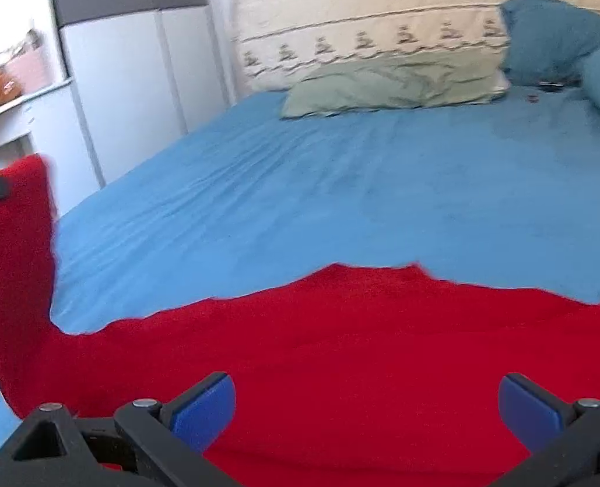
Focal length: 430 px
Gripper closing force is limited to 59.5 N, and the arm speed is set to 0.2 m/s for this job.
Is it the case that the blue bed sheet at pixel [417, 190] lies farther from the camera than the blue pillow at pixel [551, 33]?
No.
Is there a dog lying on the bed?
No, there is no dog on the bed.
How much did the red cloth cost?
The photo can't show its price.
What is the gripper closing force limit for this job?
59.5 N
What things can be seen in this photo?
A red cloth item, a bed with a blue sheet, several pillows, pale cabinet doors and two gripper fingers with blue pads are in view.
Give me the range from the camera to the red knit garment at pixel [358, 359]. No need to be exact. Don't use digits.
Three hundred thirty-nine millimetres.
